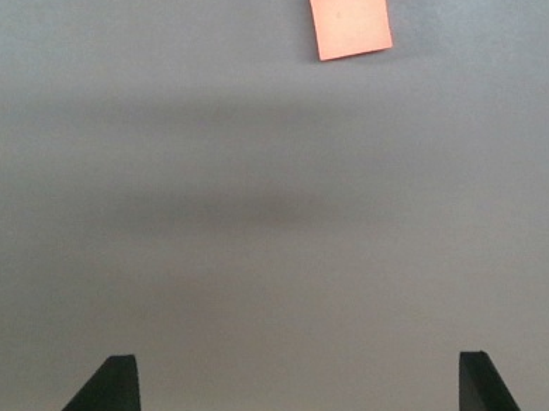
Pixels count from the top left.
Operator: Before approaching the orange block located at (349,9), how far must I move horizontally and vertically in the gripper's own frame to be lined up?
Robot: Move the gripper 25 millimeters right and 153 millimeters up.
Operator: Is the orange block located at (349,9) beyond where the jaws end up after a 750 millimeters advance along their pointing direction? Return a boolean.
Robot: False
